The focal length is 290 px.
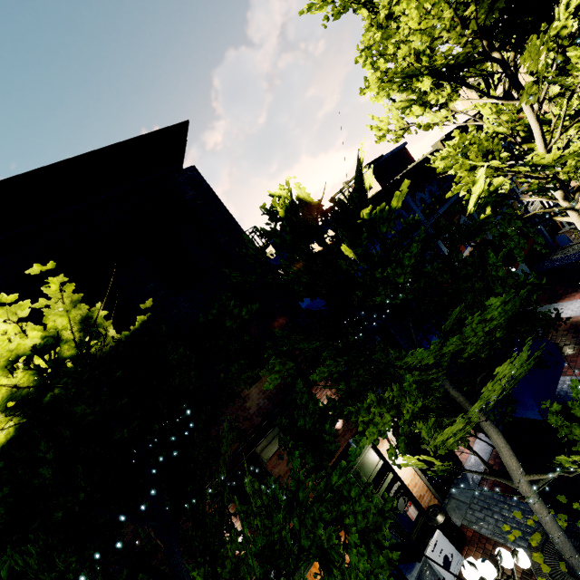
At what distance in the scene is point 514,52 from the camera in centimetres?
1005

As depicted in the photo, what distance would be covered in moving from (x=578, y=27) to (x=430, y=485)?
13.9 metres

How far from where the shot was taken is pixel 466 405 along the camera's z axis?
6.01 metres

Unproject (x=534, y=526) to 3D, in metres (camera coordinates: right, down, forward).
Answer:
(6.29, 6.08, 7.47)

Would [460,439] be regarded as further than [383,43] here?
No

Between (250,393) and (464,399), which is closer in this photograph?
(464,399)

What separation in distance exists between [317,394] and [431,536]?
223 inches

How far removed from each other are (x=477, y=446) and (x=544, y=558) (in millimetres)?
3631

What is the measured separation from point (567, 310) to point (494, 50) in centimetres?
1110

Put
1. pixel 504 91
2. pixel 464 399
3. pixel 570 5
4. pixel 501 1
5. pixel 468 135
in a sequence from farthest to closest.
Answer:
pixel 504 91, pixel 468 135, pixel 501 1, pixel 570 5, pixel 464 399

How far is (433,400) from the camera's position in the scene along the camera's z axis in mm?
5484

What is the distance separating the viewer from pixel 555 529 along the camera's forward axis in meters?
6.18

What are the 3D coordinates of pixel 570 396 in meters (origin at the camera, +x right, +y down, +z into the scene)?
(9.38, 3.56, 9.70)

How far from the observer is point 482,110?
10930 millimetres

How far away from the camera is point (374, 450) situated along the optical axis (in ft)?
28.5

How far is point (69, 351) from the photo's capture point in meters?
2.79

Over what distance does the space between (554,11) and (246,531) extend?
16.4 m

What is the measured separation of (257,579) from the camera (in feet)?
9.73

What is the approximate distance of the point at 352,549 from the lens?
2.79m

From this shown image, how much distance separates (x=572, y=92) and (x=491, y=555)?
1282 cm

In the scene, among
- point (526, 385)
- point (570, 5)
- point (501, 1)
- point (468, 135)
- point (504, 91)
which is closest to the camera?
point (526, 385)

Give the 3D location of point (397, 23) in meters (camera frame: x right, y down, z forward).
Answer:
(4.07, -10.12, 11.00)

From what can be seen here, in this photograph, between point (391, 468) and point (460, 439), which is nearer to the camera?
point (460, 439)
